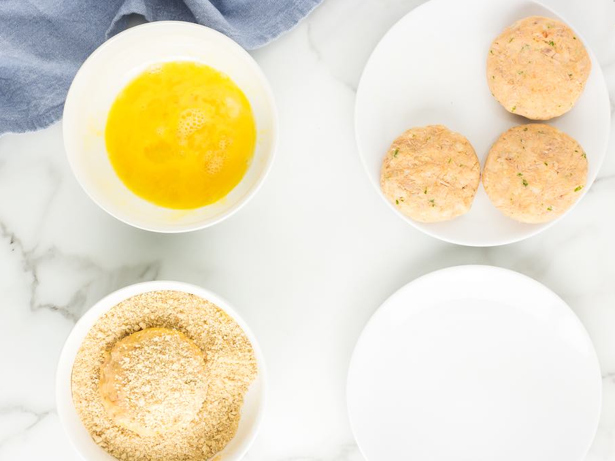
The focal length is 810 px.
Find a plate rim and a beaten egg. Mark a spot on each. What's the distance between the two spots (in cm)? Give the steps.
Plate rim: pixel (541, 226), depth ≈ 61.0 cm
Beaten egg: pixel (179, 135), depth ≈ 60.7 cm
Difference across the image ≈ 28.0 cm
Depth difference = 61.0 - 60.7 = 0.3 cm
Distance = sqrt(difference across the image^2 + depth difference^2) = sqrt(28.0^2 + 0.3^2) = 28.0 cm
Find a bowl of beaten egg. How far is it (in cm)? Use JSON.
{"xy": [169, 127], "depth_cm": 60.7}
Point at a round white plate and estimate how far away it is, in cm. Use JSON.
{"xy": [460, 98], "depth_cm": 63.1}
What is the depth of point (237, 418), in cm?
63.0
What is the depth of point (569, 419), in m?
0.653
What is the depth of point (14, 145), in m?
0.655
